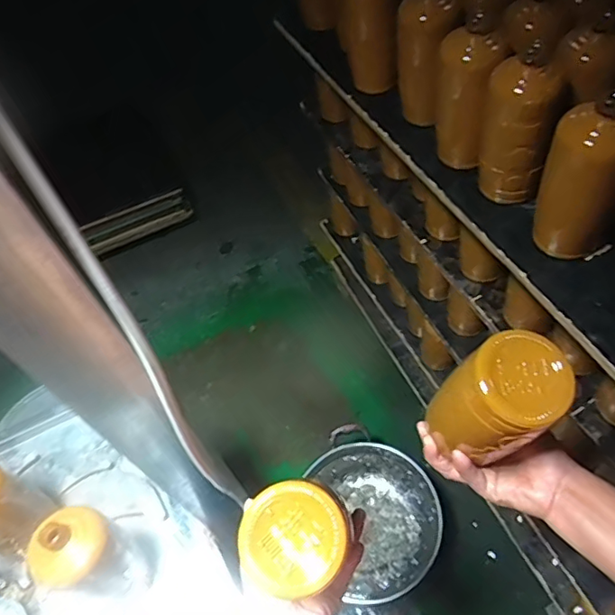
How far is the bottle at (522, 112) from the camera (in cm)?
65.2
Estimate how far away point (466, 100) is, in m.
0.65
